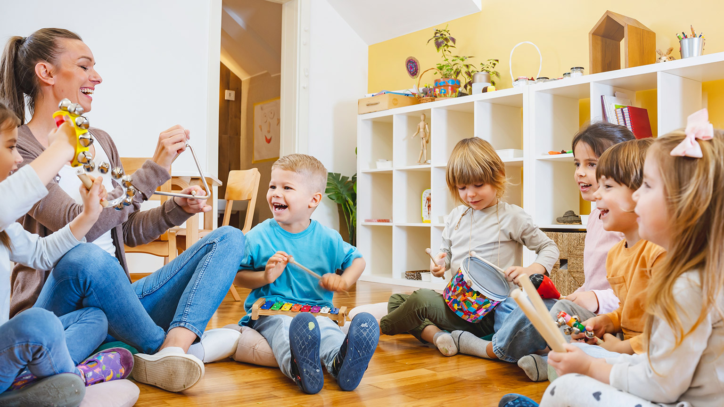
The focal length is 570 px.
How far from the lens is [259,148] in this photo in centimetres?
583

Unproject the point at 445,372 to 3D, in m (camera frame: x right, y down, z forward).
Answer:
(0.22, 0.44, 1.49)

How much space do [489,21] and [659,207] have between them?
3395mm

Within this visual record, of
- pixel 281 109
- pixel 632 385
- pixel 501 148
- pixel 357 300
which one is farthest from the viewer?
pixel 281 109

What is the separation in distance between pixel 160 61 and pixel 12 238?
323 cm

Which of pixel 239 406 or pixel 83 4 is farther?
pixel 83 4

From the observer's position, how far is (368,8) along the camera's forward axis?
4.57 metres

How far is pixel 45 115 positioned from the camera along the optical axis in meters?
1.45

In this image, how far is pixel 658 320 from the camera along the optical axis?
2.54 ft

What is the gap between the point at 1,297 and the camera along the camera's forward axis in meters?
0.97

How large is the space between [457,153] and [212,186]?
1.47 m

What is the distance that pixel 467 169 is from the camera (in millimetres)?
1822

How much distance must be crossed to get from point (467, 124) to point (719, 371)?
3.28 metres

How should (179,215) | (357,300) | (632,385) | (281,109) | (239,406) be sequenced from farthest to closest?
(281,109), (357,300), (179,215), (239,406), (632,385)

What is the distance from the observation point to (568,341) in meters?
1.35

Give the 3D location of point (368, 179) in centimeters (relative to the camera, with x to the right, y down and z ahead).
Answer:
(5, -18, 430)

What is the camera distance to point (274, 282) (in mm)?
1679

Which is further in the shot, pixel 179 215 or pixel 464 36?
pixel 464 36

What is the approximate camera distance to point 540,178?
316 centimetres

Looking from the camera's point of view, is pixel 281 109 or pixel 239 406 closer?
pixel 239 406

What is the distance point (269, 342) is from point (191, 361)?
0.36 meters

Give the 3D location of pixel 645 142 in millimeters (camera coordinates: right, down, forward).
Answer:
(617, -133, 1249)

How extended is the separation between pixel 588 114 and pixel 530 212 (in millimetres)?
743
